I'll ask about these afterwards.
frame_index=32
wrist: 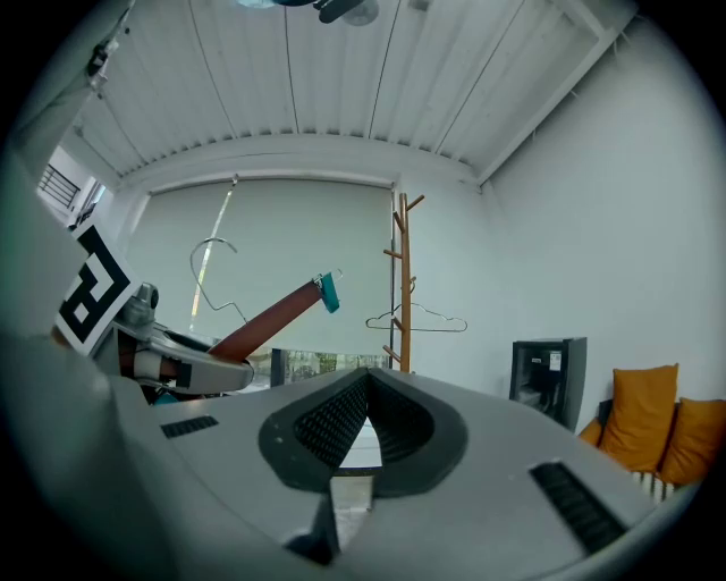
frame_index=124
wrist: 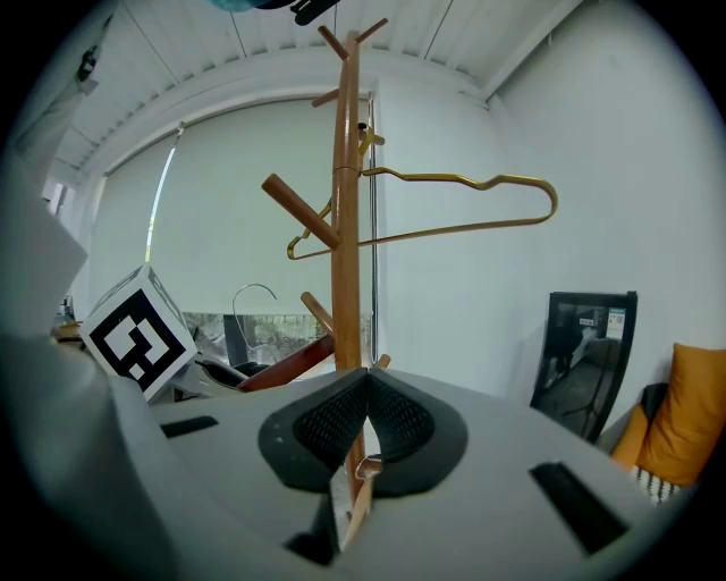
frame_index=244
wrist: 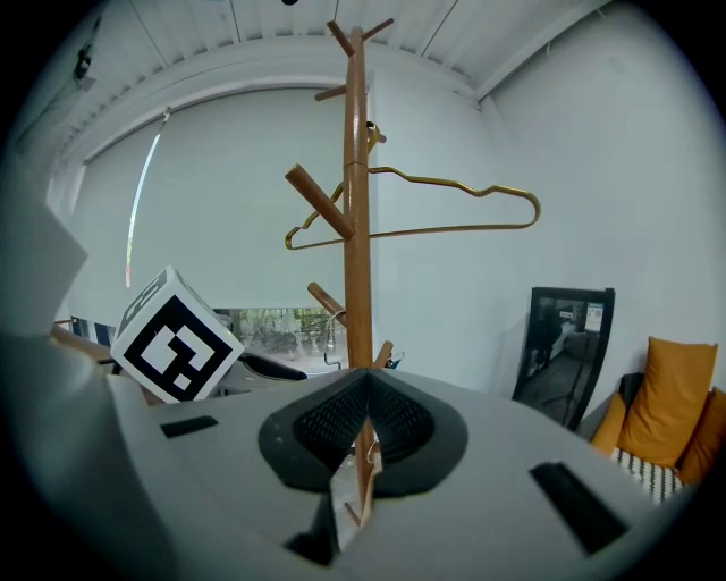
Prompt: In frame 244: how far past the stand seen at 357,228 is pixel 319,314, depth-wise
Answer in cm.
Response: Approx. 92 centimeters

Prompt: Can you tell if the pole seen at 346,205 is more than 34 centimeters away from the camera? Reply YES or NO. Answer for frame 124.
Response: NO

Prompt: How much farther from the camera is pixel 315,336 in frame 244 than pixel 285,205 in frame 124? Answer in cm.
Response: 98 centimeters

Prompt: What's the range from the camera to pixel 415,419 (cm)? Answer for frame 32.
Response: Approx. 6 centimeters

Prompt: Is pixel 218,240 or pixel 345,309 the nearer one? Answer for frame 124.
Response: Pixel 345,309

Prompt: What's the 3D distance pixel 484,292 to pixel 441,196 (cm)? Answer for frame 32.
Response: Approx. 101 centimeters

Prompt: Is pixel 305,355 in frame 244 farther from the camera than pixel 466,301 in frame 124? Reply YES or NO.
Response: YES

